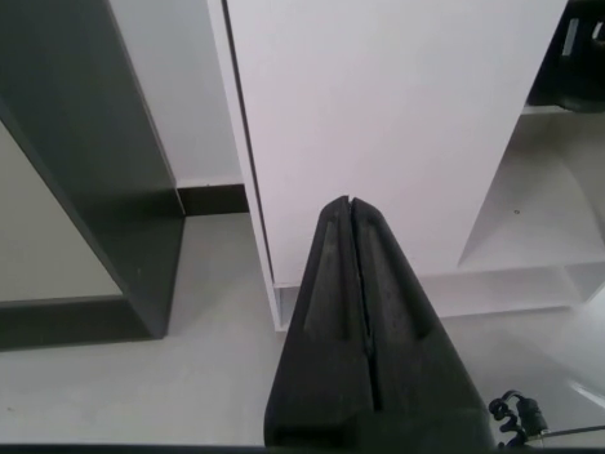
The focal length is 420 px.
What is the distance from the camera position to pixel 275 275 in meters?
0.542

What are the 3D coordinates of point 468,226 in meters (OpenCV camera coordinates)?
(0.197, -0.001, 0.492)

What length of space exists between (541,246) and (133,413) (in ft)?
2.037

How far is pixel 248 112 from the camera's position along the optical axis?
1.192 feet

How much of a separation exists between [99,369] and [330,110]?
0.534 meters

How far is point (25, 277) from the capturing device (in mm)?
517

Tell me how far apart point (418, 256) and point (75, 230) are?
15.82 inches

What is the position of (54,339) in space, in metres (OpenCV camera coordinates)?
(-0.382, 0.174, 0.654)

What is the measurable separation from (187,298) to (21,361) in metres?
0.261

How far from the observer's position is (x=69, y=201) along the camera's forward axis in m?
0.433

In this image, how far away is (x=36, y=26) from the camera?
39.7 centimetres

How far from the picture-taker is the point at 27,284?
528 millimetres

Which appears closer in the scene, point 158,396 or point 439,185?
point 439,185

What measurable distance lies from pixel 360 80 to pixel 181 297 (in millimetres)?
508

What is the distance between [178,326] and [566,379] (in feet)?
1.963

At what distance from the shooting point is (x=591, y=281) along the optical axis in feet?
2.026

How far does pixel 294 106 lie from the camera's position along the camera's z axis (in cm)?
36.1

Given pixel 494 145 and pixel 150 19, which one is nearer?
pixel 494 145

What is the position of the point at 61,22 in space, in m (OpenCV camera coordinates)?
(-0.249, -0.211, 0.439)

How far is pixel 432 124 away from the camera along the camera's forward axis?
1.257 ft

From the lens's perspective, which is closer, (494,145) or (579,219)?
(494,145)
